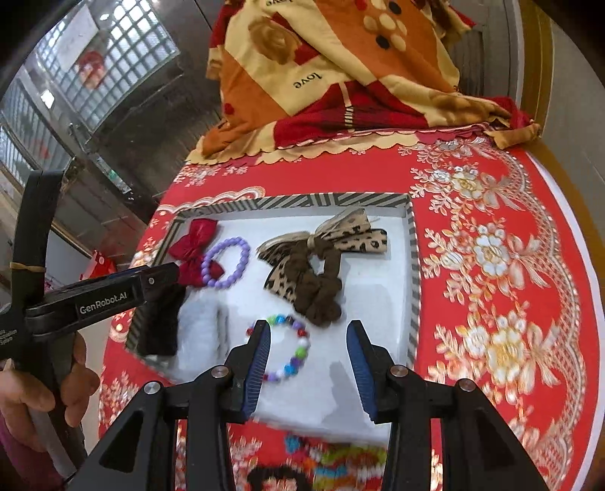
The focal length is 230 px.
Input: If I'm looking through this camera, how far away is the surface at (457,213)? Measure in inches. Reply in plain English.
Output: Looking through the camera, the surface at (457,213) is about 8.9 in away.
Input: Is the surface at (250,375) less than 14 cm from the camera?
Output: yes
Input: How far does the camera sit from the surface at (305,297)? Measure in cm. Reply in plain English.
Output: The distance between the lens and the surface at (305,297) is 21.1 cm.
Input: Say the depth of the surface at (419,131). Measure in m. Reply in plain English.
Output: The camera is separated from the surface at (419,131) by 0.307 m.
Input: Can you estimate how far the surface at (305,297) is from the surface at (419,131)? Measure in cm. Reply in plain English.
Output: The segment joining the surface at (419,131) and the surface at (305,297) has a length of 33.3 cm.
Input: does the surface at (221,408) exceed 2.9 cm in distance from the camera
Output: yes
